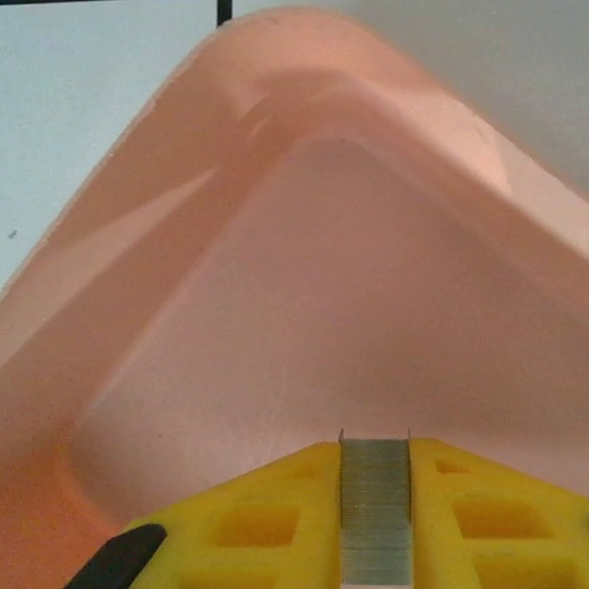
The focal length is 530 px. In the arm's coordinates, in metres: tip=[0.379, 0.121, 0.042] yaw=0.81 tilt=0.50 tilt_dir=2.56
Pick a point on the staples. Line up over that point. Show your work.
Staples: at (376, 516)
Going straight down, the gripper lands at: (374, 469)
Gap right in the picture ≈ 0.000 m
Gap up in the picture ≈ -0.007 m
Picture right, in the arm's axes = (cos(yaw), sin(yaw)) = (cos(0.81), sin(0.81)) = (0.689, 0.724)
Picture up, in the arm's axes = (-sin(yaw), cos(yaw)) = (-0.724, 0.689)
Move = gap right × picture right + gap up × picture up = 0.000 × (0.689, 0.724) + (-0.007) × (-0.724, 0.689) = (0.005, -0.005) m
Target = tip + move = (0.379, 0.121) + (0.005, -0.005) = (0.384, 0.116) m
Distance to move = √(0.005² + (-0.005)²) = 0.007 m
Lined up already (within 0.02 m)? 0.007 < 0.02, so yes
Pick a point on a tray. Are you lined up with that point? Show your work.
Tray: at (338, 285)
Going straight down, the gripper lands at: (374, 469)
Gap right in the picture ≈ -0.011 m
Gap up in the picture ≈ 0.033 m
Picture right, in the arm's axes = (cos(yaw), sin(yaw)) = (cos(0.81), sin(0.81)) = (0.689, 0.724)
Picture up, in the arm's axes = (-sin(yaw), cos(yaw)) = (-0.724, 0.689)
Move = gap right × picture right + gap up × picture up = -0.011 × (0.689, 0.724) + 0.033 × (-0.724, 0.689) = (-0.031, 0.015) m
Target = tip + move = (0.379, 0.121) + (-0.031, 0.015) = (0.348, 0.136) m
Distance to move = √((-0.031)² + 0.015²) = 0.034 m
Lined up (within 0.02 m)? 0.034 ≥ 0.02, so no
